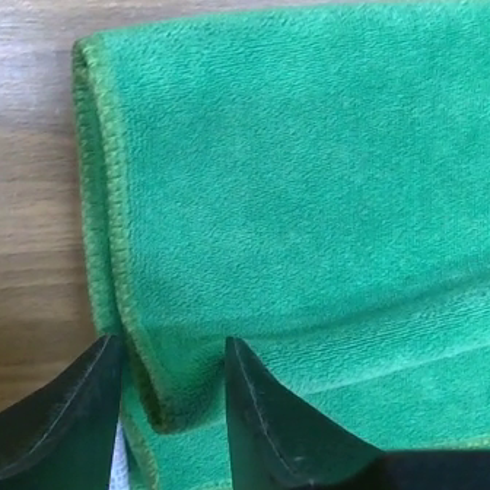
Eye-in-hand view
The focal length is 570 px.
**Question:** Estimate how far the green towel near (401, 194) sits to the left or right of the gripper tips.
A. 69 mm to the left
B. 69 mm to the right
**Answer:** B

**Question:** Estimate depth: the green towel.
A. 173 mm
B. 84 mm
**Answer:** A

